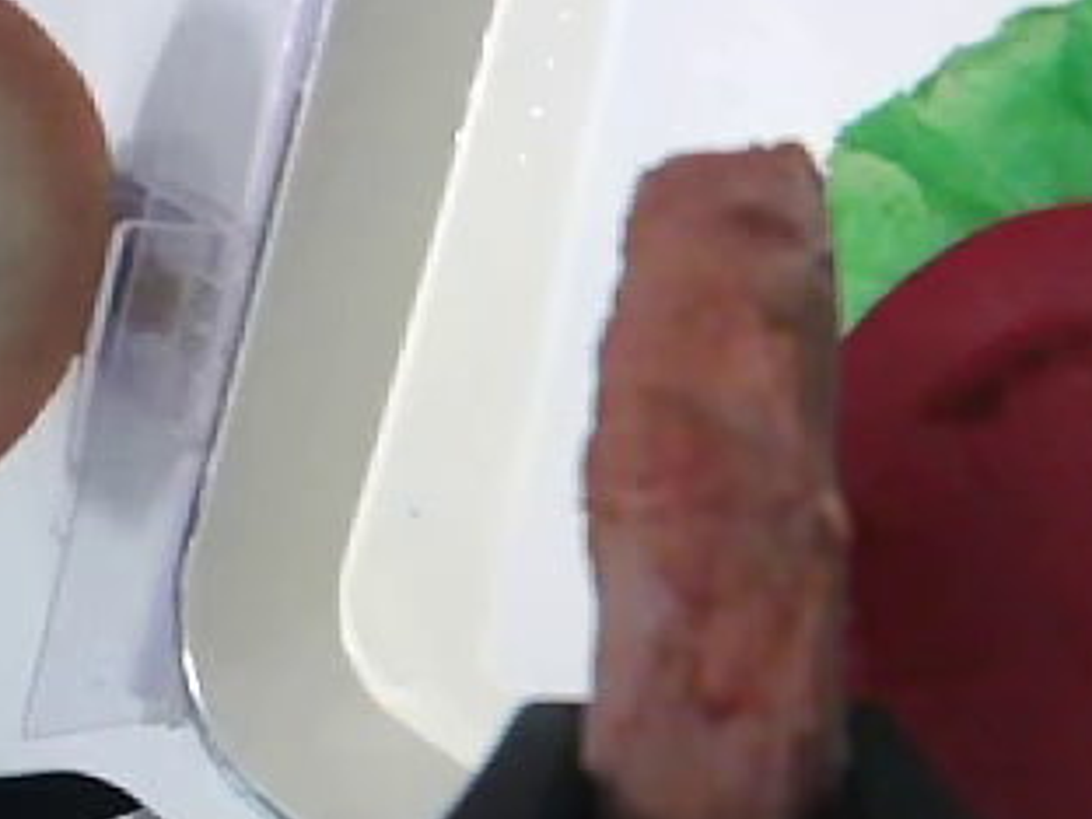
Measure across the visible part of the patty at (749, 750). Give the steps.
True size ≈ 1.6 cm
Endpoints: (586, 748), (845, 752)
Size in pixels = √((845 − 586)² + (752 − 748)²) = 259 px
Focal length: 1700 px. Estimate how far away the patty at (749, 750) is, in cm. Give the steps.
Distance = focal length × true size / size in pixels = 1700 × 1.6 / 259 = 10.5 cm
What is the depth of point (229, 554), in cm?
26.1
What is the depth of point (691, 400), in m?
0.104
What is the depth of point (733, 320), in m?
0.108
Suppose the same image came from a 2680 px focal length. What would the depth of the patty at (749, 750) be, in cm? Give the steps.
Distance = focal length × true size / size in pixels = 2680 × 1.6 / 259 = 16.6 cm
